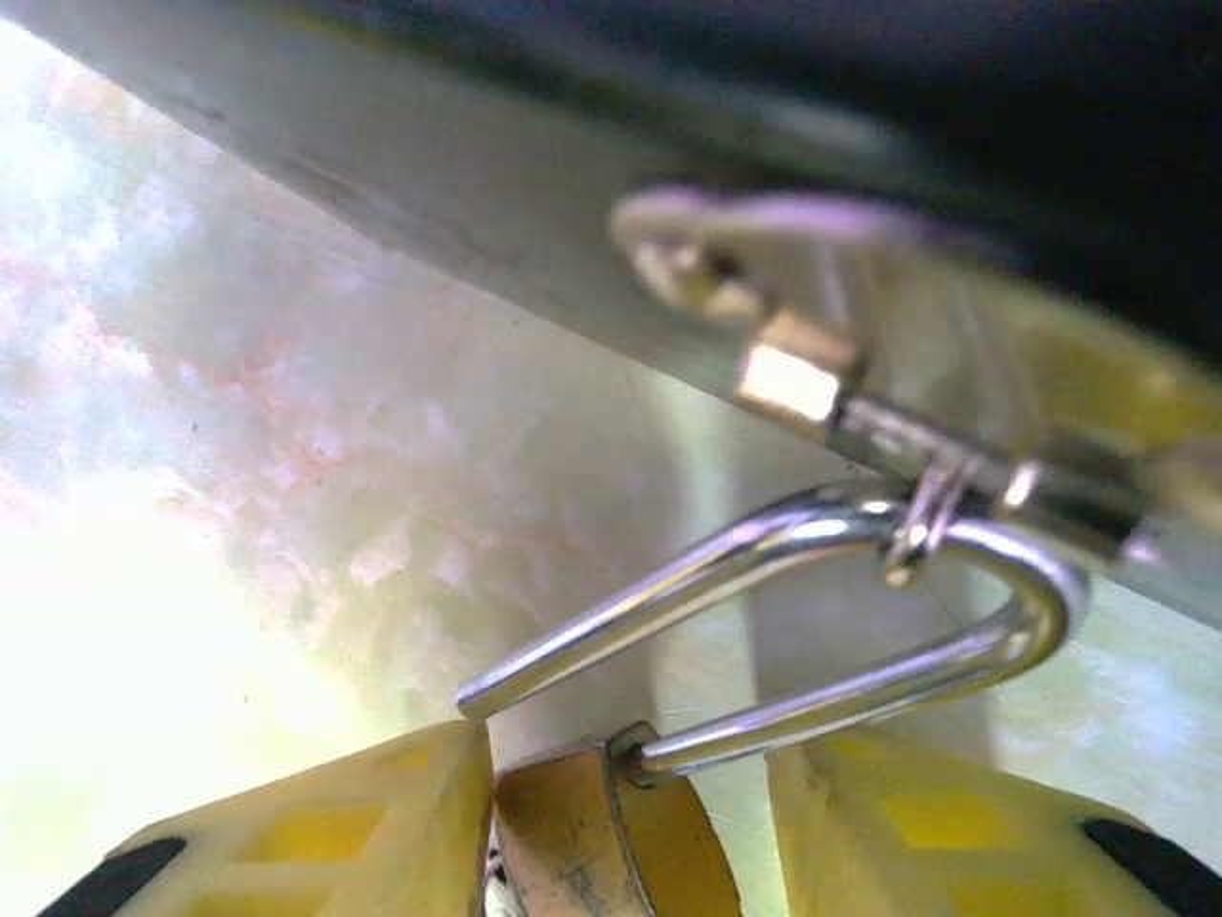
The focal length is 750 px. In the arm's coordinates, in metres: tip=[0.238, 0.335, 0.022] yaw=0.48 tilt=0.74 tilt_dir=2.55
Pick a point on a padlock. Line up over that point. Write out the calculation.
Padlock: at (596, 851)
Going straight down, the gripper lands at: (630, 751)
Offset right in the image ≈ 0.000 m
Offset up in the image ≈ -0.009 m
Image right, in the arm's axes = (cos(yaw), sin(yaw)) = (cos(0.48), sin(0.48)) = (0.887, 0.462)
Image up, in the arm's axes = (-sin(yaw), cos(yaw)) = (-0.462, 0.887)
Move = offset right · image right + offset up · image up = 0.000 · (0.887, 0.462) + (-0.009) · (-0.462, 0.887) = (0.004, -0.008) m
Target = tip + move = (0.238, 0.335) + (0.004, -0.008) = (0.242, 0.327) m
Length of the move = √(0.004² + (-0.008)²) = 0.009 m
Lined up before the move (within 0.02 m)? 0.009 < 0.02, so yes
